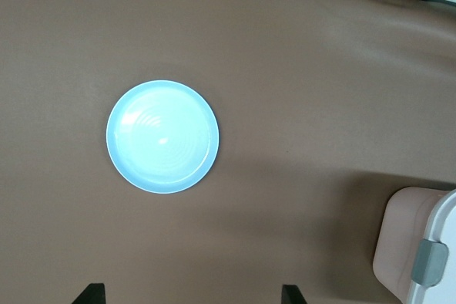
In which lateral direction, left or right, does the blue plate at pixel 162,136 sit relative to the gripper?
left
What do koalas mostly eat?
Koalas mostly eat eucalyptus leaves.
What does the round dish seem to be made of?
It seems to be made of plastic.
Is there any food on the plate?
No, it's empty.
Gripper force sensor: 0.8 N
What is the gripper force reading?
The gripper force sensor reads 0.8 N.
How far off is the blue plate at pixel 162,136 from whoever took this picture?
~0.506 m
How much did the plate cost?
Can't tell from the photo.
